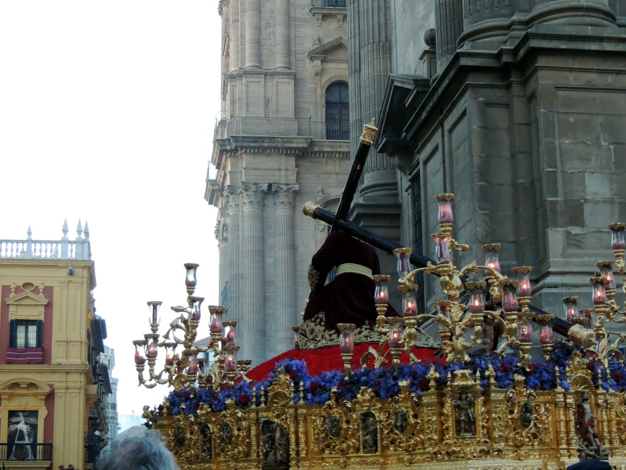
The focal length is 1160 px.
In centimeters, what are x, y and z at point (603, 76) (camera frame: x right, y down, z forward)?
(363, -198, 1452)

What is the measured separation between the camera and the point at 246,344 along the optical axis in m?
45.0

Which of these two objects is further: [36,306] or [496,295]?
[36,306]

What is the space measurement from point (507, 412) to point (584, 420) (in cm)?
89

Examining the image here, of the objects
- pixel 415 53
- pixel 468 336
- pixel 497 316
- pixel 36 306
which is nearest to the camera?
pixel 497 316

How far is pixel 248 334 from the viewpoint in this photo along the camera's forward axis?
44844 millimetres

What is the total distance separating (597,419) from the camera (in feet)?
36.1

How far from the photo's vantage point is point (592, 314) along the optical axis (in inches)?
533

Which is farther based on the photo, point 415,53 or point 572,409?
point 415,53

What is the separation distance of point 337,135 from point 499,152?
115 ft

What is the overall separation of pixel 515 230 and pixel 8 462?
1330 inches

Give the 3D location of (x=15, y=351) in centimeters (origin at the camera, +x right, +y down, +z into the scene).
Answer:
(-1168, 458, 4562)

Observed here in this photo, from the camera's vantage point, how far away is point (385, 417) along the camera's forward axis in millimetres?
10844

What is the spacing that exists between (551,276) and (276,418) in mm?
3870

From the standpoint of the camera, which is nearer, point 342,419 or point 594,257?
point 342,419

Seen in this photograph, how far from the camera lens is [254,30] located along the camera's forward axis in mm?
49469

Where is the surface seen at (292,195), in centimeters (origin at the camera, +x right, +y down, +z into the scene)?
(-84, -162, 4759)

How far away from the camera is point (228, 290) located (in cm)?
4703

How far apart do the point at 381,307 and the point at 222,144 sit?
37237mm

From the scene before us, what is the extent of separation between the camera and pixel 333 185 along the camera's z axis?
48.7m

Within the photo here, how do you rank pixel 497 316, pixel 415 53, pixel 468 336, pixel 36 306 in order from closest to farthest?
1. pixel 497 316
2. pixel 468 336
3. pixel 415 53
4. pixel 36 306

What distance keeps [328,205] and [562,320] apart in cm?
3561

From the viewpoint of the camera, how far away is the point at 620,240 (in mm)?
11984
